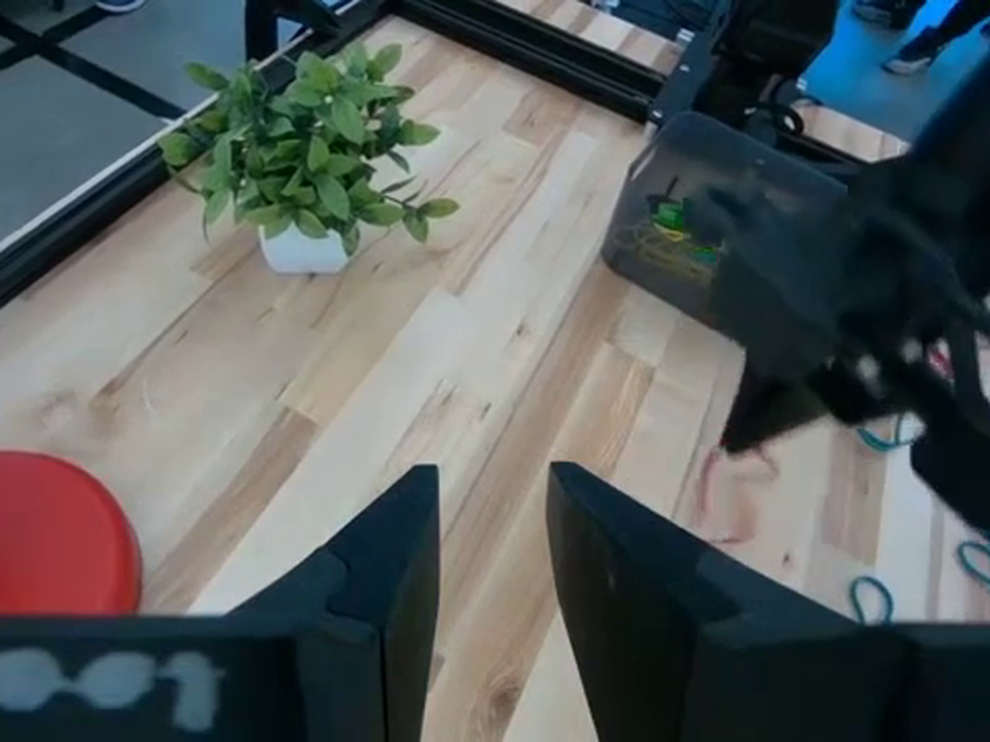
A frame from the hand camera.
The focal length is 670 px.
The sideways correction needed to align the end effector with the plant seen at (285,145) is 0.100 m to the left.
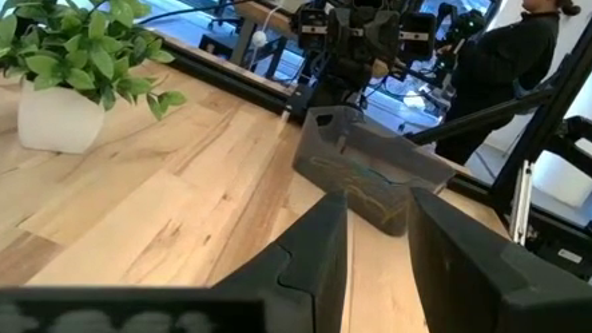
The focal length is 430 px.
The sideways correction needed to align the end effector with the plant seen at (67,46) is 0.219 m to the left.
